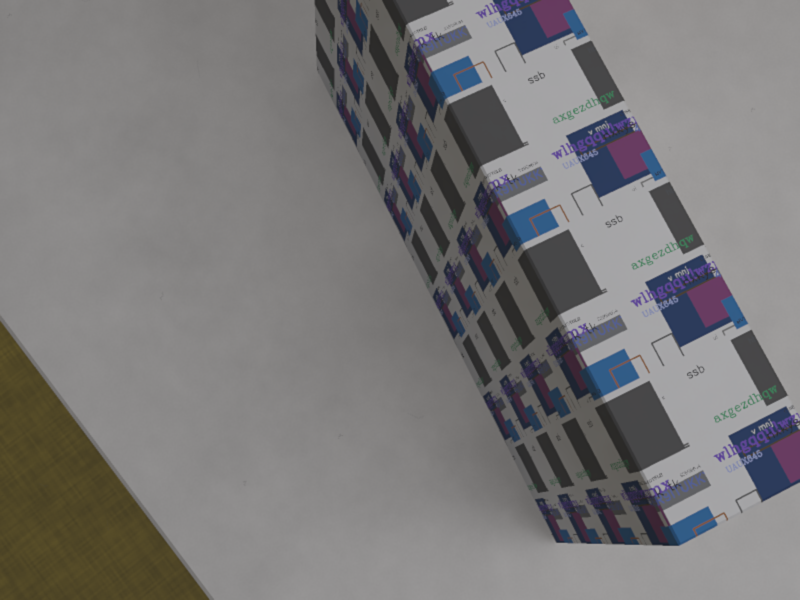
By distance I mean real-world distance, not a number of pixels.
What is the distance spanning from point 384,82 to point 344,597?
25.7 cm

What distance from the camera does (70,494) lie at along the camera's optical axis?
1.181 meters

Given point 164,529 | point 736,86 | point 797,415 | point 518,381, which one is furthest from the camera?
point 736,86

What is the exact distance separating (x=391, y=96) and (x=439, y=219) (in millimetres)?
58

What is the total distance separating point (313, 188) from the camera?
60.6cm

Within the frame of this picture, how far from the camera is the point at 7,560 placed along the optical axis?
1.163 metres

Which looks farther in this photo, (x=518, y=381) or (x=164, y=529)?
(x=164, y=529)

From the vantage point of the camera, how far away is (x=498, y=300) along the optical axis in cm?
45.6

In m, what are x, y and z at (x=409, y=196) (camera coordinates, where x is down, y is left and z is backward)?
(-0.049, -0.004, -0.533)

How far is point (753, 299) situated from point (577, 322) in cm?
26.0

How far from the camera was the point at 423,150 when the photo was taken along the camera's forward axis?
0.463 m

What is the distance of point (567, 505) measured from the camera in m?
0.507

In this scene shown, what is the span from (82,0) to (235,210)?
14.7cm

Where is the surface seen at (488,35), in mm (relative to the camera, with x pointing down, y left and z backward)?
(-94, -32, -403)

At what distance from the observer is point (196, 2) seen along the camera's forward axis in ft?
2.047

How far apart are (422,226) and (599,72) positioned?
0.504ft

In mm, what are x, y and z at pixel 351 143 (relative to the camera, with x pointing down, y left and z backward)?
(-85, 26, -612)

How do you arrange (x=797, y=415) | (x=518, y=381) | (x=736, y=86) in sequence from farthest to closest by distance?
(x=736, y=86), (x=518, y=381), (x=797, y=415)

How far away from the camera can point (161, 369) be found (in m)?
0.581

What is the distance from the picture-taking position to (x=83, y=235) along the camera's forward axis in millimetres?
593

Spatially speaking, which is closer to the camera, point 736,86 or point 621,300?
point 621,300

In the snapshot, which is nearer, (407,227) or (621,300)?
(621,300)

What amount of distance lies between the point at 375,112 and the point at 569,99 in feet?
0.465
